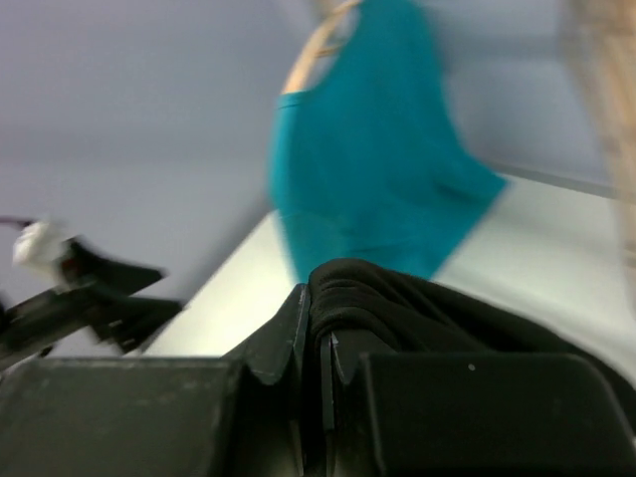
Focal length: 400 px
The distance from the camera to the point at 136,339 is 0.425 meters.
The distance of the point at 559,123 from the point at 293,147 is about 0.472 meters.
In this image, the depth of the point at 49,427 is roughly 0.030 meters.
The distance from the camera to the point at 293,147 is 0.402 meters.
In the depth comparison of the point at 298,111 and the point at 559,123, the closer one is the point at 298,111.
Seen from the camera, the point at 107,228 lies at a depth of 0.738 meters.
